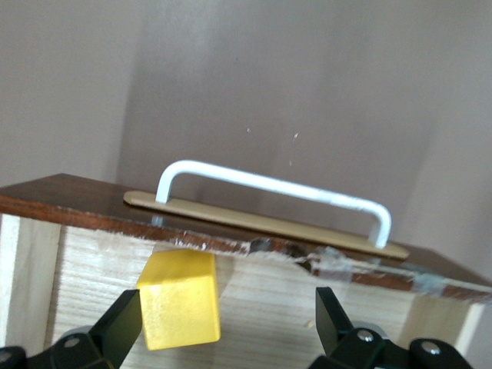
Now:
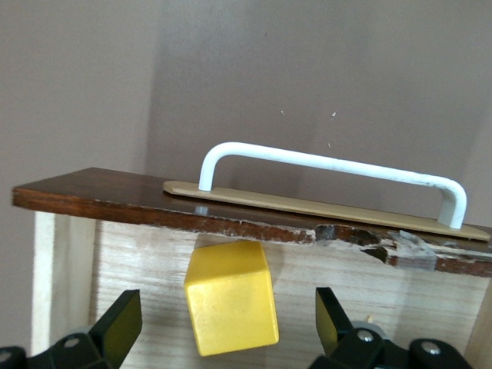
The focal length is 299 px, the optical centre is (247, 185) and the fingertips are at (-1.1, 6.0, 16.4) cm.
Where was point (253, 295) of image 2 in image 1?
[198, 297]
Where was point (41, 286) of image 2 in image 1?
[3, 281]
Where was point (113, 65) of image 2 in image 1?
[91, 76]
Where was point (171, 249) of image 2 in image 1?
[130, 252]
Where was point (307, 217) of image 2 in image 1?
[248, 231]
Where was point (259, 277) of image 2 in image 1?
[204, 282]
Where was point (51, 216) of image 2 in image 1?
[16, 218]
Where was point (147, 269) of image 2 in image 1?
[108, 269]
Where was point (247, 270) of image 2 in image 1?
[194, 275]
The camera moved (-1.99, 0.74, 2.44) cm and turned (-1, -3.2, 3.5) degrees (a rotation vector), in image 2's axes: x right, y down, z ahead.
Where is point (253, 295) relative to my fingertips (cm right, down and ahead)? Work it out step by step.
In image 1: (198, 297)
Lens distortion: small
With the camera's turn undone = (198, 297) rotated by (1, 3.2, -3.5) degrees = (222, 293)
Parallax in x = 222 - 253 = -31 px
Pixels from centre = 222 - 247 = -25 px
Depth = (focal length * move right - pixels from centre * move ahead) / parallax = (299 * (-1.99) - (-25) * 2.44) / (-31) = (-595.01 - (-61)) / (-31) = -534.01 / (-31) = 17.2 cm
Right of the camera = (x - centre x) * depth / focal length = (253 - 247) * 17.2 / 299 = 0.3 cm
Down from the camera = (y - centre y) * depth / focal length = (295 - 185) * 17.2 / 299 = 6.3 cm
Offset = (right, down, depth) - fingertips = (0.3, 6.3, 17.2) - (-1.1, 6.0, 16.4) = (1.4, 0.3, 0.8) cm
Would closing now pinch that exact spot? maybe
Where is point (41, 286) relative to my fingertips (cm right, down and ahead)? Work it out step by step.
In image 1: (3, 281)
Lens distortion: small
With the camera's turn undone = (3, 281) rotated by (1, 3.2, -3.5) degrees = (37, 285)
Parallax in x = 37 - 41 = -4 px, too small to triangulate
Estimated depth ≈ 15.5 cm
Right of the camera = (x - centre x) * depth / focal length = (41 - 247) * 15.5 / 299 = -10.7 cm
Down from the camera = (y - centre y) * depth / focal length = (286 - 185) * 15.5 / 299 = 5.2 cm
Offset = (right, down, depth) - fingertips = (-10.7, 5.2, 15.5) - (-1.1, 6.0, 16.4) = (-9.6, -0.8, -0.9) cm
Would closing now pinch that exact spot? no
